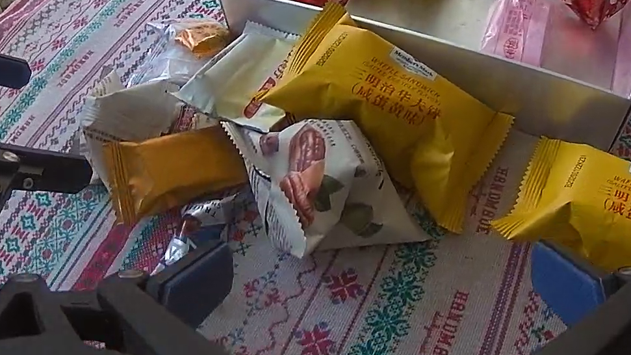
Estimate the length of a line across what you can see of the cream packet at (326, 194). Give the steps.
Physical size ≈ 5.6 cm
Edges: (316, 119), (334, 248)
Size in the image = √((334 - 316)² + (248 - 119)²) = 130 px
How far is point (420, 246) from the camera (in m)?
0.217
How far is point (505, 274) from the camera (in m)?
0.206
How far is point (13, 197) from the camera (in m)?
0.243
